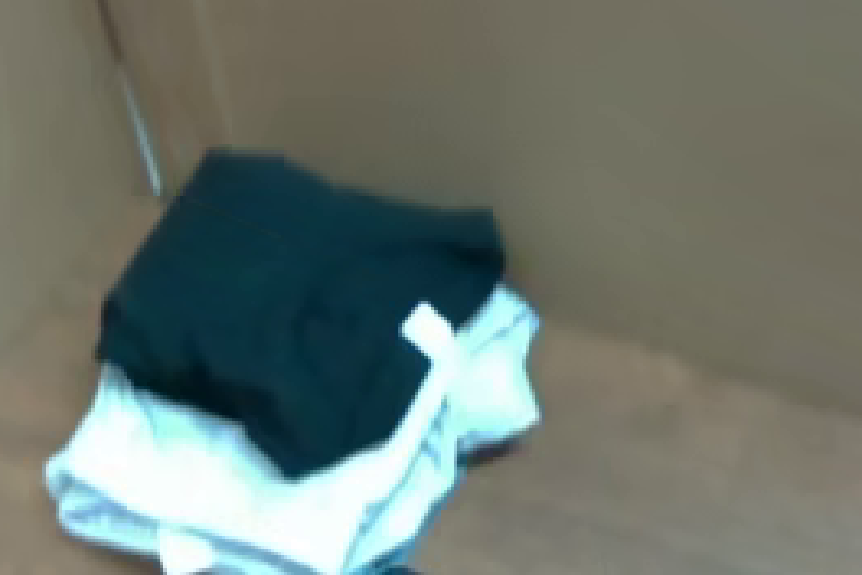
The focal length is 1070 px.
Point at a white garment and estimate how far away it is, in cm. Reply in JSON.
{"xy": [168, 485], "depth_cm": 65.5}
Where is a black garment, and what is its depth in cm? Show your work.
Location: (282, 269)
Endpoints: (170, 204), (423, 372)
Apparent size = √((423 − 170)² + (372 − 204)²) = 304 px
Actual size ≈ 20.8 cm
Depth = focal length × actual size / apparent size = 1070 × 20.8 / 304 = 73.2 cm
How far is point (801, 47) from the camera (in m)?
0.57
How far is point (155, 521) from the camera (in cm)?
64.9
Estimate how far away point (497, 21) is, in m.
0.64
